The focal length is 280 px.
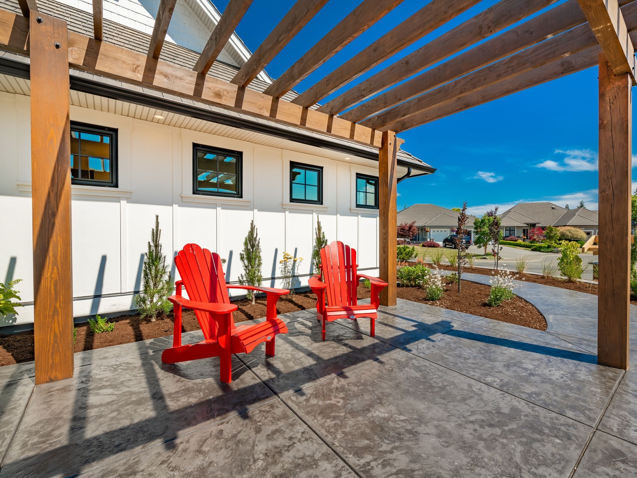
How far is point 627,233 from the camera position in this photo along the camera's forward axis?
219 cm

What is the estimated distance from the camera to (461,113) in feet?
12.2

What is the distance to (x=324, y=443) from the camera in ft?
5.19

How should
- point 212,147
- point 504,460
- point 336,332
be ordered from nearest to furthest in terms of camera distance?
point 504,460
point 336,332
point 212,147

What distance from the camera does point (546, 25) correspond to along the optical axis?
2166 mm

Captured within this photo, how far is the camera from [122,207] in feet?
13.3

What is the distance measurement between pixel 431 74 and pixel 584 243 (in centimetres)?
2556

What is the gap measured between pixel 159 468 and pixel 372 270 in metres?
5.80

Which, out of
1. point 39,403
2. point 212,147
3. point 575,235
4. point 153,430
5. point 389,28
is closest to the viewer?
point 153,430

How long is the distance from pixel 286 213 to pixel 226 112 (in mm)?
2077

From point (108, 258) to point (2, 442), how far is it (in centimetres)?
273

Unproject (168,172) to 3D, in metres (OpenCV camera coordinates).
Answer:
(-2.25, -1.00, 4.40)

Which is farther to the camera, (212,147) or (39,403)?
(212,147)

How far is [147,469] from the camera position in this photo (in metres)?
1.43

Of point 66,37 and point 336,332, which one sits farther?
point 336,332

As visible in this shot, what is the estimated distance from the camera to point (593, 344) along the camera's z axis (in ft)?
9.29

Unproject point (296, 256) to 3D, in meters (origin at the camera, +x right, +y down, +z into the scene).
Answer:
(-0.42, 0.36, 5.67)

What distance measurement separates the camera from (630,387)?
2.02 m

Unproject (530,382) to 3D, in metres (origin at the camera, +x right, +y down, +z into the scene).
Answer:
(1.70, 1.15, 2.15)

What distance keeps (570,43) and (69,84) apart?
4.76m

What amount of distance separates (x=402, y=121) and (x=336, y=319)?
304 cm

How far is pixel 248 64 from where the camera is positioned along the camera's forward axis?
2.74 meters

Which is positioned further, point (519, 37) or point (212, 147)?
point (212, 147)
